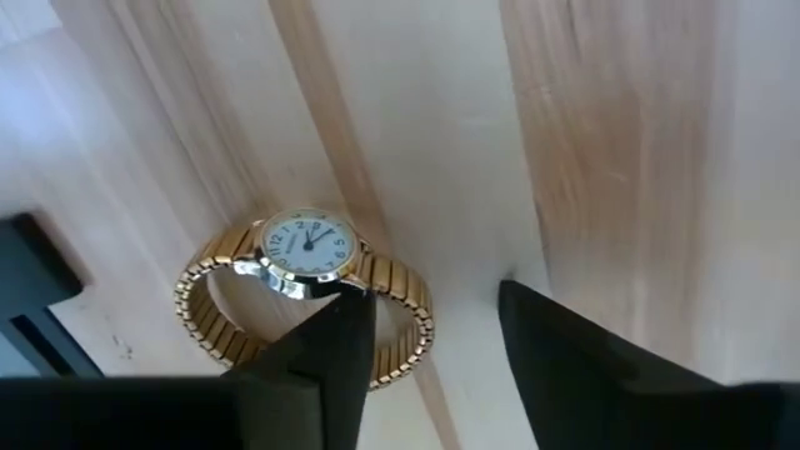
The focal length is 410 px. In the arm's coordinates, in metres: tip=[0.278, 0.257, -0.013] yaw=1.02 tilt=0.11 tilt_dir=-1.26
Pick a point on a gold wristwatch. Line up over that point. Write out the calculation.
Gold wristwatch: pixel (303, 294)
Where the gripper would land: (439, 295)
Gap right in the image: about -0.028 m
Gap up in the image: about 0.015 m
Image right, in the arm's axes = (cos(yaw), sin(yaw)) = (cos(1.02), sin(1.02)) = (0.523, 0.852)
Image up, in the arm's axes = (-sin(yaw), cos(yaw)) = (-0.852, 0.523)
Move = gap right * image right + gap up * image up = -0.028 * (0.523, 0.852) + 0.015 * (-0.852, 0.523) = (-0.027, -0.016) m
New position = tip + move = (0.278, 0.257) + (-0.027, -0.016) = (0.251, 0.241) m
Length of the move = sqrt((-0.027)^2 + (-0.016)^2) = 0.031 m
Lined up before moving (within 0.02 m)? 0.031 >= 0.02, so no
